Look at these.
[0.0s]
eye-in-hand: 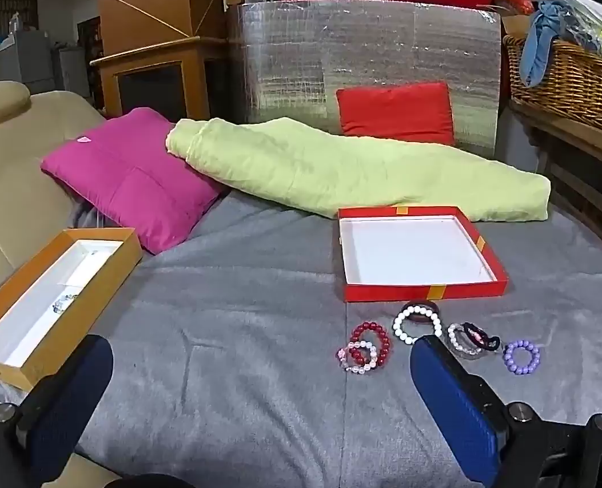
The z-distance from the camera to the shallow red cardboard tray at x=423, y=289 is 0.49 m.
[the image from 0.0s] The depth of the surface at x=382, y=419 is 0.35 m.
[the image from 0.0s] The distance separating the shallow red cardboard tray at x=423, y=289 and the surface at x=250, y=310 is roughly 0.26 m.
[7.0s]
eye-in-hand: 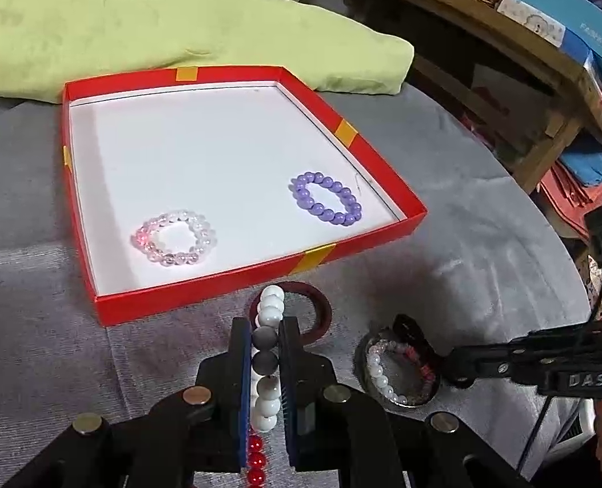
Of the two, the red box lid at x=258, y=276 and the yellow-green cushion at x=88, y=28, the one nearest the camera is the red box lid.
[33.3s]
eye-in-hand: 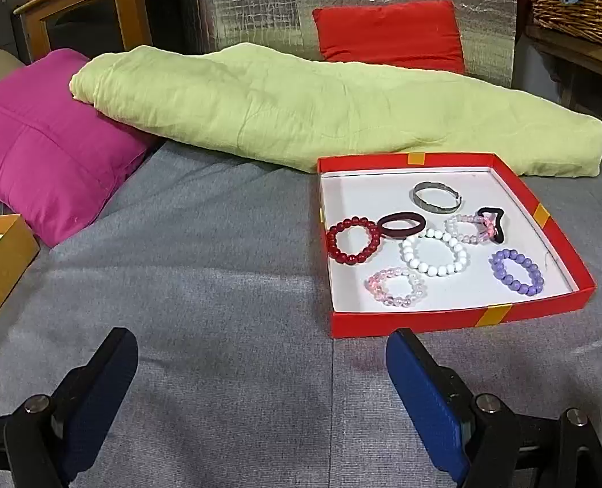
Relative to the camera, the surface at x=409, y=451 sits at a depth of 0.20 m.
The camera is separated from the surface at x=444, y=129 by 0.48 m.
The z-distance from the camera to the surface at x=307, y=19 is 0.88 m.
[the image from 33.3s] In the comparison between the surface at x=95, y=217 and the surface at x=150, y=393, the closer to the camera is the surface at x=150, y=393.
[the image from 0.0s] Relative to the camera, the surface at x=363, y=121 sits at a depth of 1.18 m.
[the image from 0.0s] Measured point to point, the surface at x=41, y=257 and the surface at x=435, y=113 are 1.23 m apart.
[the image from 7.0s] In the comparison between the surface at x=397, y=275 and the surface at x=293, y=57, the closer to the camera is the surface at x=397, y=275.
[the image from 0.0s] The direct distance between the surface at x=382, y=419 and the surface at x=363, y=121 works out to 1.05 m.
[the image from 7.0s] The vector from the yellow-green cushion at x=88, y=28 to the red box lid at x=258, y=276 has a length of 0.34 m.
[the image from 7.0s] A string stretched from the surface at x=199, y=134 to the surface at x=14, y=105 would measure 0.22 m.
